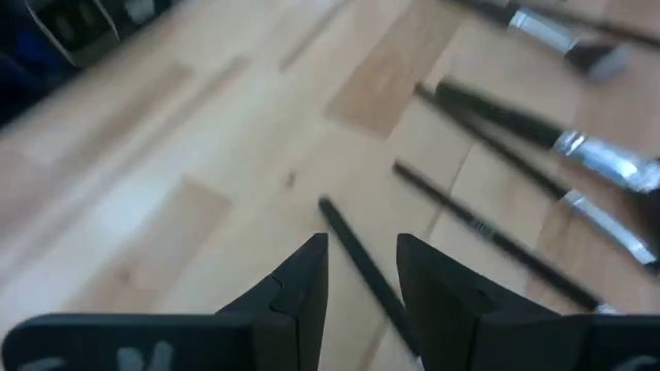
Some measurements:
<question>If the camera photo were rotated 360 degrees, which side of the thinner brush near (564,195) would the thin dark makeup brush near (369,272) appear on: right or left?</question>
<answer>Left.</answer>
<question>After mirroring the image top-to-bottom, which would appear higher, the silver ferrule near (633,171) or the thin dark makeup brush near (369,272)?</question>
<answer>The thin dark makeup brush.</answer>
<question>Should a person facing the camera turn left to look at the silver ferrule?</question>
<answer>Yes.</answer>
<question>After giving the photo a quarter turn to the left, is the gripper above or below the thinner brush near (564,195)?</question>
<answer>Below.</answer>
